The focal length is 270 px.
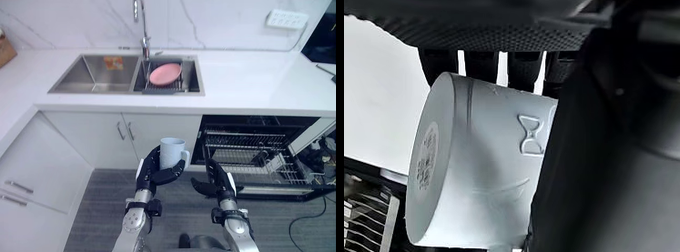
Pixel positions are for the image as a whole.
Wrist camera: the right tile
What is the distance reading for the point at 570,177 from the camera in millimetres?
51

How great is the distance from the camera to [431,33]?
0.077 meters

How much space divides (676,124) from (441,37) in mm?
65

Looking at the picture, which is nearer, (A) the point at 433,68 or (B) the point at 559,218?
(B) the point at 559,218

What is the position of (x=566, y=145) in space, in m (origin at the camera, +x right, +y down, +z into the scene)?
(0.011, 0.004, 0.053)

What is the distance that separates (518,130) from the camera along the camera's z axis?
97 millimetres

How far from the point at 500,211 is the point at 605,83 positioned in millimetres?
62

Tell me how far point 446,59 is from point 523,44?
47 mm

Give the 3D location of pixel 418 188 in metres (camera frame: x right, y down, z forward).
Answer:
(-0.039, 0.026, 0.112)

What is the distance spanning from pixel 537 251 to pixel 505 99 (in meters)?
0.056

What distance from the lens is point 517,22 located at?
2.39 inches

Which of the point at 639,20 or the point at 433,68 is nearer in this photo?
the point at 639,20

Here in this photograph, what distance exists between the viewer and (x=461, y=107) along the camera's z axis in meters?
0.092

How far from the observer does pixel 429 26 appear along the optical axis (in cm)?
7.3

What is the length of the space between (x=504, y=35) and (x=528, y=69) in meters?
0.049

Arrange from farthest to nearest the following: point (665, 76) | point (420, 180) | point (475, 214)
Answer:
point (420, 180) → point (475, 214) → point (665, 76)

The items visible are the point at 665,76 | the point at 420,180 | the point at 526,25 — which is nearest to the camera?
the point at 665,76

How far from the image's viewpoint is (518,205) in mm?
93

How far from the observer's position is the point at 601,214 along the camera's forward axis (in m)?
0.047

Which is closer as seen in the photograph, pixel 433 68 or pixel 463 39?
pixel 463 39

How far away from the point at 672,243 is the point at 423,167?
0.088m

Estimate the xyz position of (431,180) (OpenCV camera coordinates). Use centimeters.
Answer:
(-2.9, 2.0, 9.5)

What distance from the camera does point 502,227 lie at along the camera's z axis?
9.3 centimetres
